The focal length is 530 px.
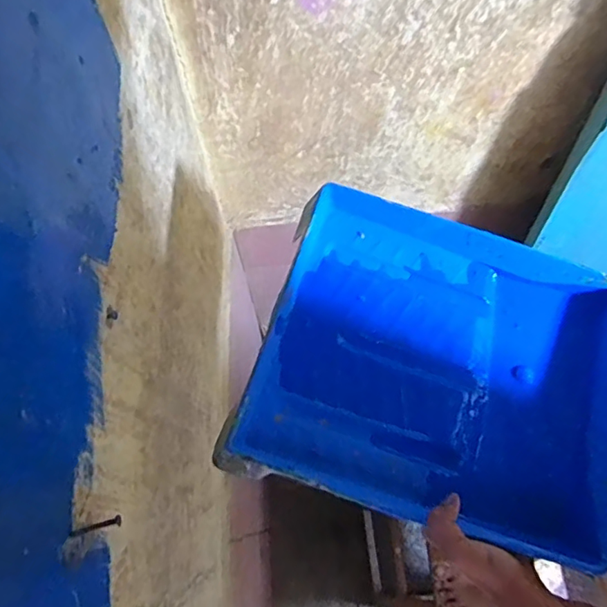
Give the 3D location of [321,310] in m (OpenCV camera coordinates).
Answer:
(0.018, 0.007, 0.531)

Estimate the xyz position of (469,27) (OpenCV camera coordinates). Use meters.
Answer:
(0.213, -0.355, 0.693)

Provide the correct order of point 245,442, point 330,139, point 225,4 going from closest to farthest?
1. point 245,442
2. point 225,4
3. point 330,139

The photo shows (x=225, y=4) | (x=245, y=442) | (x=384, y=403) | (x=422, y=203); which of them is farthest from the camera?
(x=422, y=203)

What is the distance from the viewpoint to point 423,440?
503 millimetres

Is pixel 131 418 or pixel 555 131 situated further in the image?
pixel 555 131

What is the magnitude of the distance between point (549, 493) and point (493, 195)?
0.726 m

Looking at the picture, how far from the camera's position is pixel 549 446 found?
1.682 ft

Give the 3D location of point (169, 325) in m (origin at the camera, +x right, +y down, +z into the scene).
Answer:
(-0.150, 0.024, 0.593)

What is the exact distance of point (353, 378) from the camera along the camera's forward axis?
51.7 cm

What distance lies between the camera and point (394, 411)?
510mm

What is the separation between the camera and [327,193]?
54.9 cm

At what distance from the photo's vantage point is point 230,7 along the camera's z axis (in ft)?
2.094

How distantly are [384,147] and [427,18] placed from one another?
24.4 centimetres

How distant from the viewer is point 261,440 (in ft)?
1.526

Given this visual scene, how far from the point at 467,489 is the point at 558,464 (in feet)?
0.311

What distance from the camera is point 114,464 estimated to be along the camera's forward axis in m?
0.414

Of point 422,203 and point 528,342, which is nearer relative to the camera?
point 528,342

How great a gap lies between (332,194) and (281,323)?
145 mm

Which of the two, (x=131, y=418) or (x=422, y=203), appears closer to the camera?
(x=131, y=418)

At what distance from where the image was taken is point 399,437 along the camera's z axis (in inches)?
19.75

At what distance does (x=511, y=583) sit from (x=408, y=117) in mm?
661

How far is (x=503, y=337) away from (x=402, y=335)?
0.372 feet
